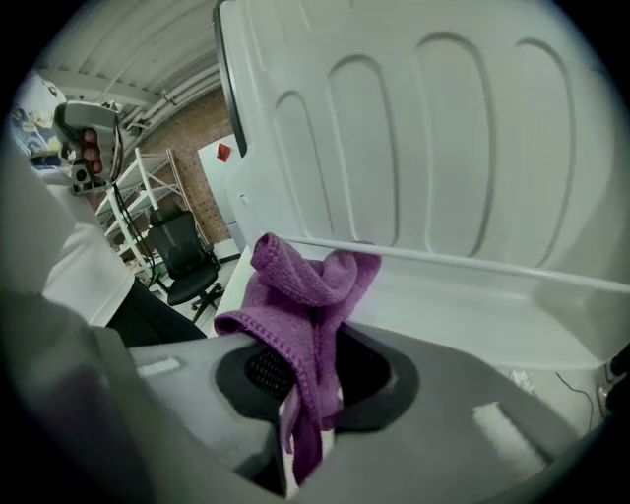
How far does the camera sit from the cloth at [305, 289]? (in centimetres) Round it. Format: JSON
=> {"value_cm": 9}
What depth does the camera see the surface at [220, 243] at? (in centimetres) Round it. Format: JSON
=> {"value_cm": 199}
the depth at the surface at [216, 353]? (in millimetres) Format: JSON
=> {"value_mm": 52}
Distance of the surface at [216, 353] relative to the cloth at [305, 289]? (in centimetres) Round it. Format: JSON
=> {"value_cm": 6}
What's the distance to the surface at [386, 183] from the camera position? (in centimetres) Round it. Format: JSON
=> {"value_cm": 9}
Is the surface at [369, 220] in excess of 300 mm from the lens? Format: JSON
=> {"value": false}
